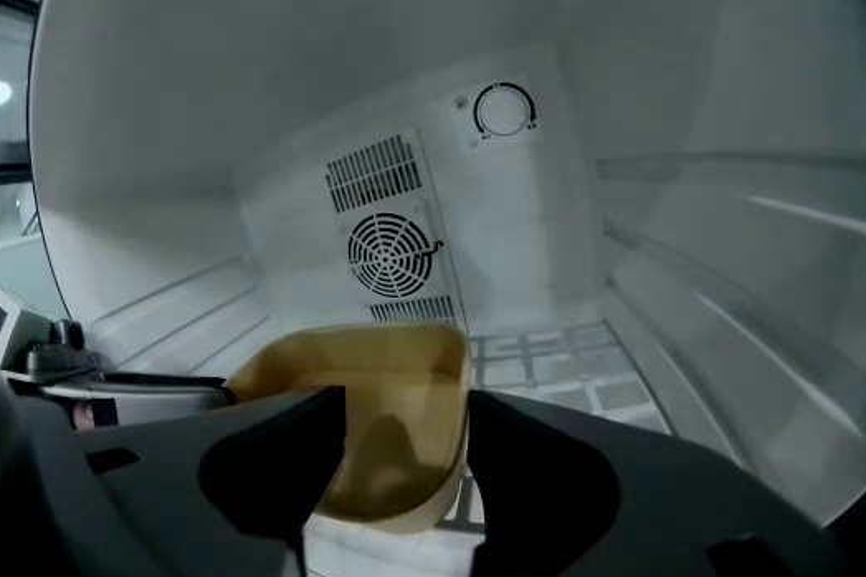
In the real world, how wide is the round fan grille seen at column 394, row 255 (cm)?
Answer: About 8.1 cm.
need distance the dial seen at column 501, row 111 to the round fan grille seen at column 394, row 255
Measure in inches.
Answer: About 5.7 in.
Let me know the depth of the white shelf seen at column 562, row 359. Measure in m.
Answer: About 0.157 m.
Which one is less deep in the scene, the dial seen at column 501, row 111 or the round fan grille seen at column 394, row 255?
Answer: The dial.
